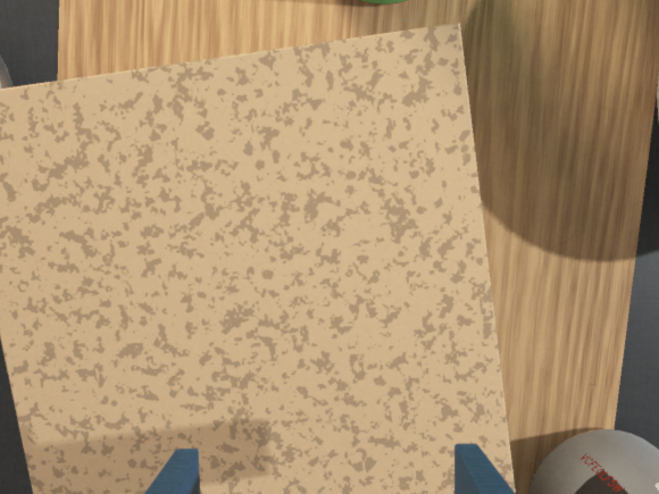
### Relative to the camera, is pixel (605, 492) nearer than the box @ (244, 281)? True or false?
false

### Using depth, how far is pixel (149, 326) from pixel (16, 200)? Tell me briefly.
Straight-line distance, pixel (149, 326) to pixel (16, 200): 5.5cm.

### What's the camera's distance to pixel (217, 485)? Tell me briefly.
From the lens, pixel (217, 485) is about 16.5cm away.

### How far is pixel (368, 303) from me, looking through this camera? Tell me briefly.
Pixel (368, 303) appears at a camera distance of 16.2cm.

### I'd like to know the distance between the box @ (244, 281) and pixel (605, 492). Tell me briefly.
The segment joining the box @ (244, 281) and pixel (605, 492) has a length of 17.2cm.

### In this photo, does pixel (16, 200) lie less than 30cm from the point the shot was taken from? True or false?
true

### From pixel (217, 485), how far is pixel (368, 303)? Tell me briefly.
Going straight from pixel (217, 485) to pixel (368, 303) covers 7.6cm.

### Pixel (173, 415) to pixel (94, 206), how far? Tell me briefly.
The real-world distance between pixel (173, 415) and pixel (94, 206) is approximately 7.0cm.

